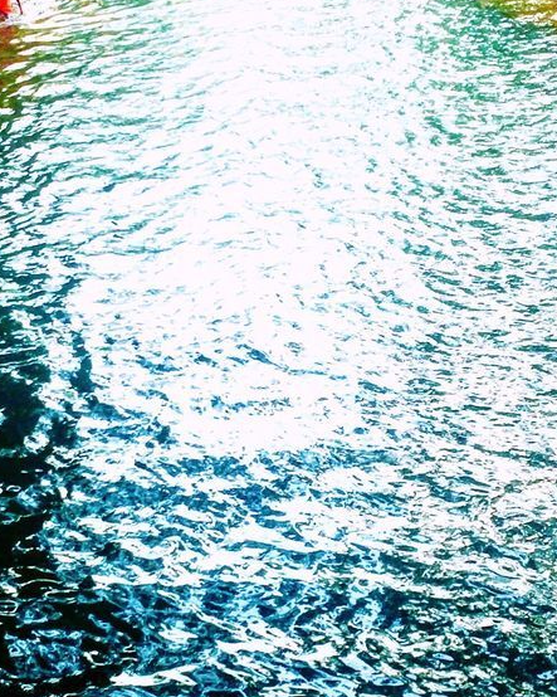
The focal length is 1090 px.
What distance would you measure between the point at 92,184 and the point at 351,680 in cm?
585

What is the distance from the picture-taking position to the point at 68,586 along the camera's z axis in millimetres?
5357

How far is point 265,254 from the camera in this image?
8258mm

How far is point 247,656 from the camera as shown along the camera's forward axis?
490cm

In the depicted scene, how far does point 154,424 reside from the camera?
21.3 ft

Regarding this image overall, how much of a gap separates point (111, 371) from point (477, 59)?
6.17 meters

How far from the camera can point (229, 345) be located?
7200 millimetres

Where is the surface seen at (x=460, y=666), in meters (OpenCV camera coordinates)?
(0.81, 1.41, 4.76)

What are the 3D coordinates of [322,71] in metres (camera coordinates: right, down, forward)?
(0.46, -2.84, 11.27)

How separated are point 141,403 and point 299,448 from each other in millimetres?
1108

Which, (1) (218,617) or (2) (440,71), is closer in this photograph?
(1) (218,617)

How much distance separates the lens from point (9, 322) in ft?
25.1

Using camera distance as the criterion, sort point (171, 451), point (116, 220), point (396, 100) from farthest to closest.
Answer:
point (396, 100) > point (116, 220) > point (171, 451)

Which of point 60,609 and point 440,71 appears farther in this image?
point 440,71

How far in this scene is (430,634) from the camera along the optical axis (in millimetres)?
4930

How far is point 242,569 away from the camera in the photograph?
5.39m

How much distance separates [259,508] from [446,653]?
1.37 m

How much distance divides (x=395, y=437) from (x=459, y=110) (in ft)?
16.5

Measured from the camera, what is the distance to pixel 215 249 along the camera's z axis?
330 inches

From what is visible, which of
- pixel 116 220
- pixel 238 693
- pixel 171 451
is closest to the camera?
pixel 238 693

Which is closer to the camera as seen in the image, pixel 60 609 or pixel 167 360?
pixel 60 609

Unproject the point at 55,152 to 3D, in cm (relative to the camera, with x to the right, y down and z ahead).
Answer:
(-202, -177, 1006)

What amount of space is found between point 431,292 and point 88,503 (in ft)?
9.80
